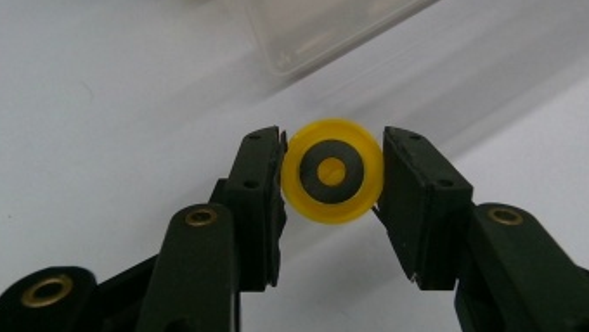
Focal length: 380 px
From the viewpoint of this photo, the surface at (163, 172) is 16 centimetres away.
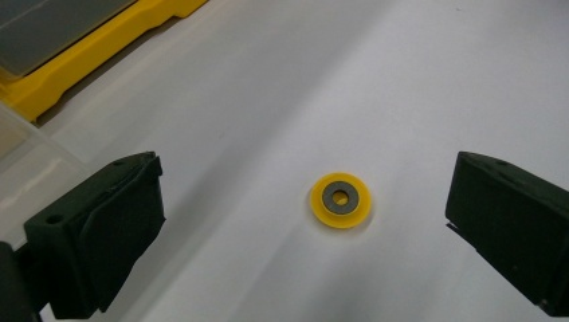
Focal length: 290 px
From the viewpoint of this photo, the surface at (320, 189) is 15 centimetres away.
